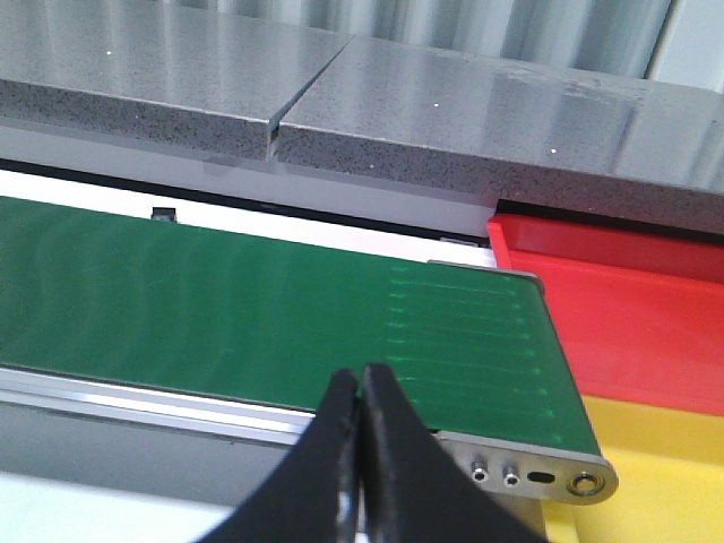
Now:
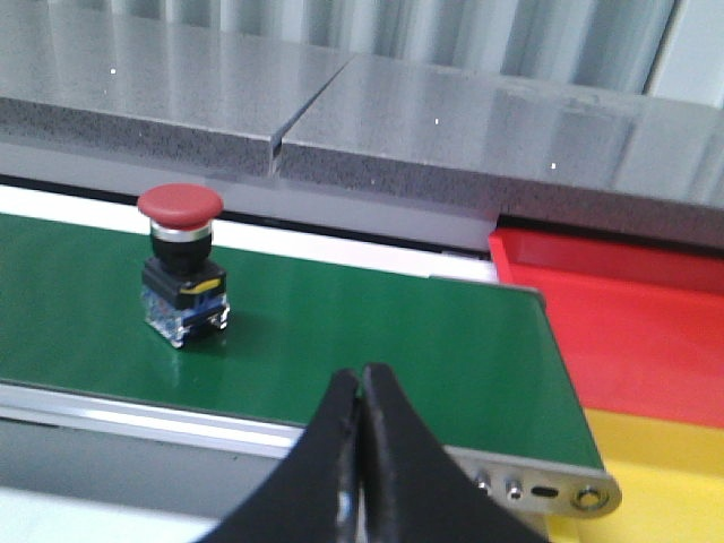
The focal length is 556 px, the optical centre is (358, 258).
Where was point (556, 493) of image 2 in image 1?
[552, 479]
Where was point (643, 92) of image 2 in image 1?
[644, 77]
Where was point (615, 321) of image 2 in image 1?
[614, 307]
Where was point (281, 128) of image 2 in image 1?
[279, 111]
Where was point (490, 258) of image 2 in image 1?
[489, 244]
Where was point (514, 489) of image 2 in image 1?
[510, 474]
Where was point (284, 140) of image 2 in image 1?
[282, 123]
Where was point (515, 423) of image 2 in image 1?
[513, 408]
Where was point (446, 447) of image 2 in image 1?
[444, 432]
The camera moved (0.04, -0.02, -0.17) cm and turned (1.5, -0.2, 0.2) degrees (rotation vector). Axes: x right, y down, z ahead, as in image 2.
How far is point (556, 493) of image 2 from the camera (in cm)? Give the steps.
In image 1: (552, 479)
Lens distortion: small
Without the rotation = (552, 479) rotated by (-1.5, 0.2, -0.2) degrees = (557, 496)
Disparity in y = 496 - 493 = 3 px, too small to triangulate
Estimated depth: about 24.4 cm
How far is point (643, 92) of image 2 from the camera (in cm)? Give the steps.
In image 1: (644, 77)
Lens distortion: small
Without the rotation = (644, 77) rotated by (-1.5, 0.2, -0.2) degrees = (644, 92)
Disparity in x = 644 - 643 = 1 px, too small to triangulate
Estimated depth: about 102.6 cm
